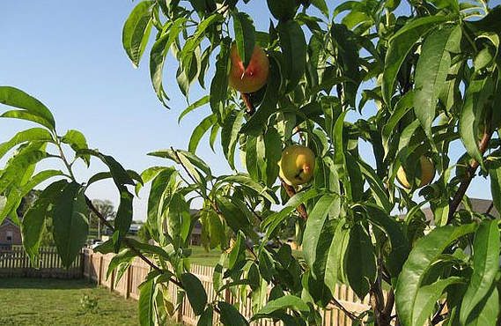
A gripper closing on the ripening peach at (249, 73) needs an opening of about 6.1 cm.
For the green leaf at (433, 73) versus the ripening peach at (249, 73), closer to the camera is the green leaf.
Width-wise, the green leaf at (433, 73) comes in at 3.8 cm.
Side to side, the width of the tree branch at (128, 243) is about 0.6 cm.
